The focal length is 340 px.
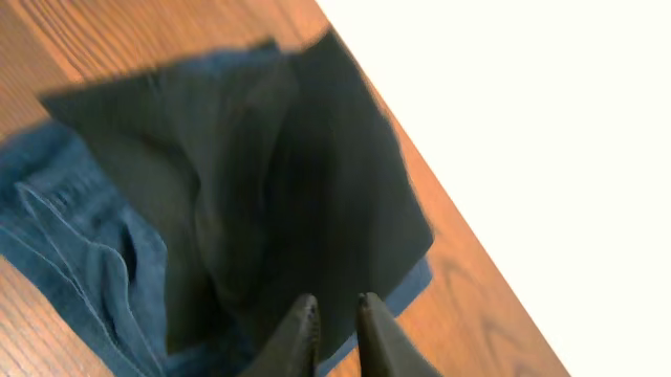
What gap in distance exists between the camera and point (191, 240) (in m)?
0.22

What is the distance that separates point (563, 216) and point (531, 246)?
0.243ft

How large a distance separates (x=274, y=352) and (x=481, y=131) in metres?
0.47

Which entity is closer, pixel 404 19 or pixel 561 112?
pixel 561 112

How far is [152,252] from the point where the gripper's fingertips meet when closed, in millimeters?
164

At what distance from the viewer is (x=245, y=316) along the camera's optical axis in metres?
0.23

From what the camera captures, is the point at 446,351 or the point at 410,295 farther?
the point at 446,351

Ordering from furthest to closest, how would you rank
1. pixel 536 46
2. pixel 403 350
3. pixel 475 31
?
1. pixel 475 31
2. pixel 536 46
3. pixel 403 350

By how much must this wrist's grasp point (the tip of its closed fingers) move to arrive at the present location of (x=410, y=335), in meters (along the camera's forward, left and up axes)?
(0.332, -0.093, -0.151)

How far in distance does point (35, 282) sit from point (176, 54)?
25.7 cm

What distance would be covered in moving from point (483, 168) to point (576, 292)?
0.24 meters

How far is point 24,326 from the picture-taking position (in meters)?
0.24

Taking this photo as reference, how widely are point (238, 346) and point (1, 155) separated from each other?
0.583 ft

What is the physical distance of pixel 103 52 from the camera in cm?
31.6

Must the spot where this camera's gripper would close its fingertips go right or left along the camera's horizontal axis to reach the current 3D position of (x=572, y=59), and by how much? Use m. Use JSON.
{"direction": "right", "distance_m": 0.260}

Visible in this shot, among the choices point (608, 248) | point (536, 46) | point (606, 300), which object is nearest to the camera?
point (536, 46)

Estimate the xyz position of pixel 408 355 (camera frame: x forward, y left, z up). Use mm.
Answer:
(62, -13, -31)

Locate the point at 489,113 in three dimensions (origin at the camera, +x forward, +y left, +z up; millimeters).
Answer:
(454, -203, 101)

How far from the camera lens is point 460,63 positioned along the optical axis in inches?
17.46

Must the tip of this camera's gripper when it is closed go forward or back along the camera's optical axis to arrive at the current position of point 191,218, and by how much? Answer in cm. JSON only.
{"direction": "forward", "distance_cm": 12.7}

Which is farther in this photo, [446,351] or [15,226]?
[446,351]

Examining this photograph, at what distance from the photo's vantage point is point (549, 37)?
0.37 m

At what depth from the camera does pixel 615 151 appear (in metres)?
0.39

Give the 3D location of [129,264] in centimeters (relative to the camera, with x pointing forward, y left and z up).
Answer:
(21.0, 12.9, -4.7)

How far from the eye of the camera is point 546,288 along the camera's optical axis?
21.16 inches

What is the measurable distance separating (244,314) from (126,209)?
0.336ft

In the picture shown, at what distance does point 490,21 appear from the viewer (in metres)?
0.40
